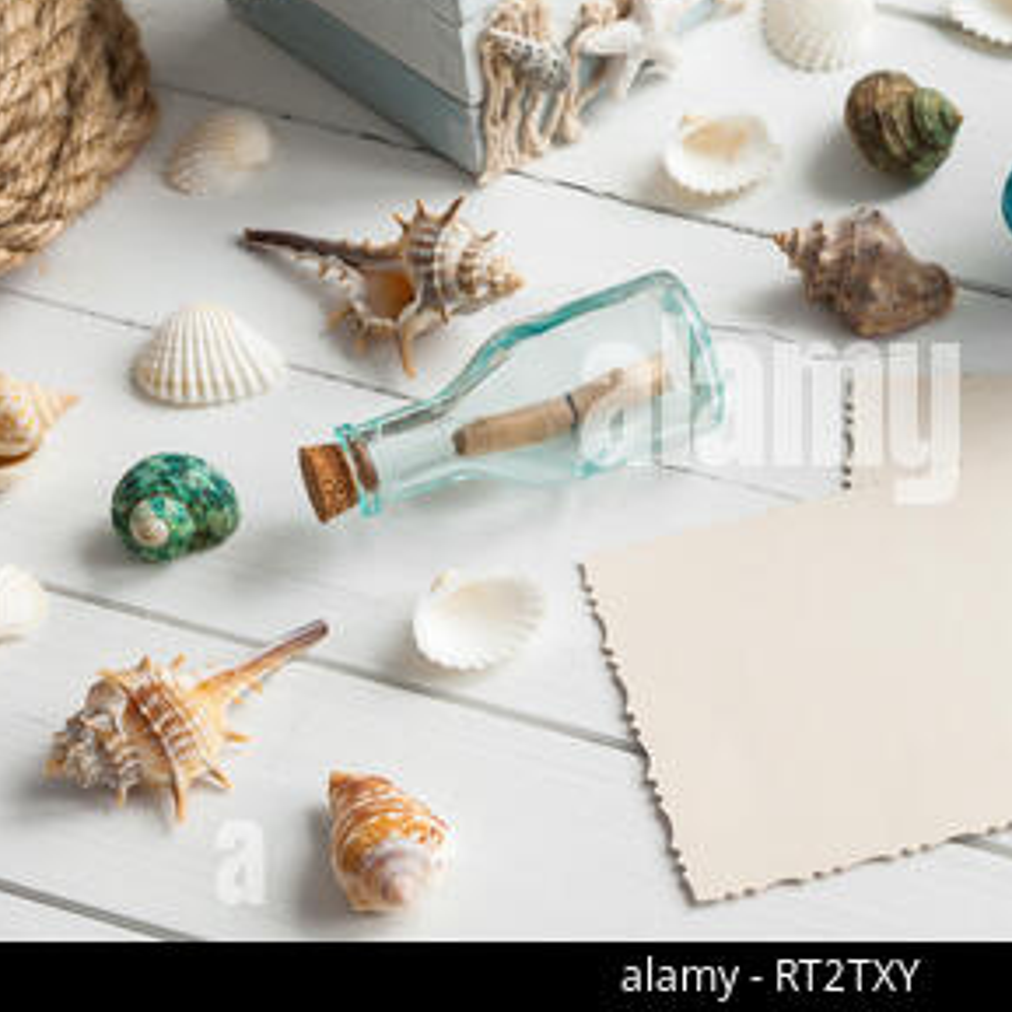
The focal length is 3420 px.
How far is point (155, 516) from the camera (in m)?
0.90
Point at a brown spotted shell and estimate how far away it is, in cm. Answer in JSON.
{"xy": [866, 274], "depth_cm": 93.7}
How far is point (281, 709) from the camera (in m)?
0.89
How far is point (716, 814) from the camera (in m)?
0.87
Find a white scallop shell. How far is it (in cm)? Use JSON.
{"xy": [208, 358], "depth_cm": 93.4}
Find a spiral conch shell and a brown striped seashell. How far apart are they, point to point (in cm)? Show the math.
Spiral conch shell: pixel (162, 723), depth ≈ 86.3 cm
Brown striped seashell: pixel (404, 274), depth ≈ 94.5 cm
Gap across the image ≈ 12.9 cm
Depth gap = 94.5 - 86.3 = 8.2 cm
Distance = √(gap across the image² + depth gap²) = √(12.9² + 8.2²) = 15.3 cm
